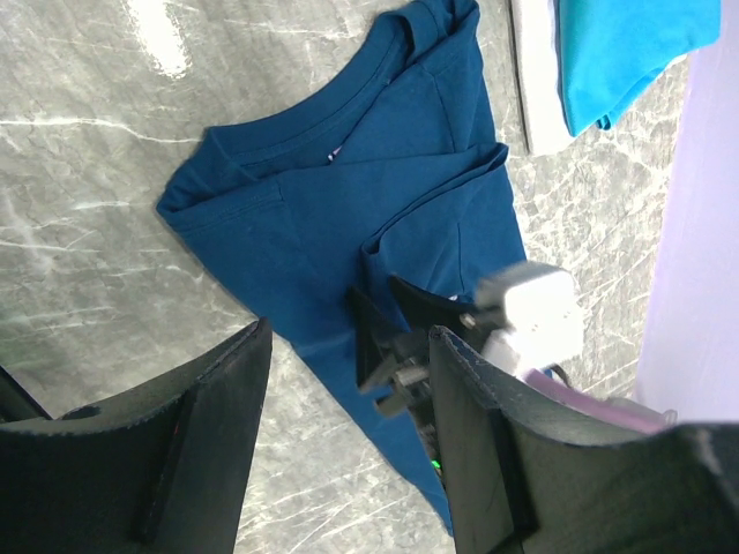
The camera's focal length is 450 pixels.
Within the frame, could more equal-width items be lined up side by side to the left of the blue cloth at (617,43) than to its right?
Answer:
yes
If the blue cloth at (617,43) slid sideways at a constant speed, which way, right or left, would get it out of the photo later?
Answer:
left
